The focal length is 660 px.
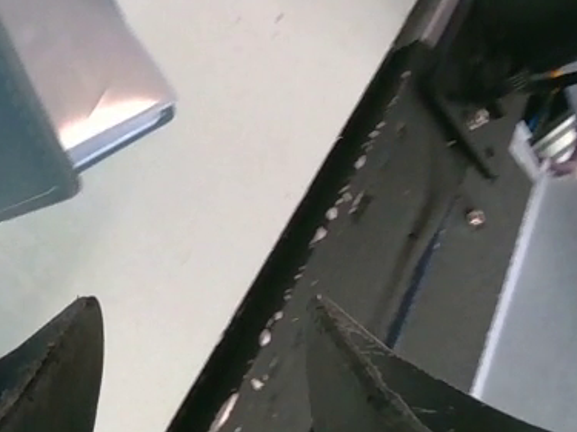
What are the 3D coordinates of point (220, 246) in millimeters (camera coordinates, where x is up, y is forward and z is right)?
(-12, 244, -26)

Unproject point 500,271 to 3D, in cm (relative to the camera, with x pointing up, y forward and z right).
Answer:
(-3.0, 36.8, 11.2)

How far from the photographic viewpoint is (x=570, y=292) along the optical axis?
1.385 ft

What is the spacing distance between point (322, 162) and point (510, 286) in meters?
0.146

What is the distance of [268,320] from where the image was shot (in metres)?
0.253

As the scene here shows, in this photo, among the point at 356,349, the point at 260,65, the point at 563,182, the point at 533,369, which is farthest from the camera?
the point at 563,182

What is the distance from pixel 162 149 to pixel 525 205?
246mm

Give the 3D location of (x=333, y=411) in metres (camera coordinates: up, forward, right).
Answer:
(-0.033, 0.114, 0.007)

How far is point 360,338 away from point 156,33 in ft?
0.541

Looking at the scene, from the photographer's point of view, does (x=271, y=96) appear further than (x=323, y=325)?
Yes

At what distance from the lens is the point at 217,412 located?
22.8 cm

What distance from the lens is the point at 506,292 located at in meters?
0.370

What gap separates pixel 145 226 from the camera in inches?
8.77

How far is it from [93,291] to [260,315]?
71 mm

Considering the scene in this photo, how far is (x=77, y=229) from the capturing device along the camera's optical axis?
0.673 ft

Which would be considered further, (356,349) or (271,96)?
(271,96)

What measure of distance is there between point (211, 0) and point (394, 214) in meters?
0.128

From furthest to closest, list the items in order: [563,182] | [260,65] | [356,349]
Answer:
1. [563,182]
2. [260,65]
3. [356,349]

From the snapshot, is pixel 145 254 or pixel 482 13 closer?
pixel 145 254

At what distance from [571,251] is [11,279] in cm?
35.7

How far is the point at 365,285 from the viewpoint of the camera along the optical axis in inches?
11.58

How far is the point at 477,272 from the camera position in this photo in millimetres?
353

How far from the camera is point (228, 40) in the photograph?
0.267 meters
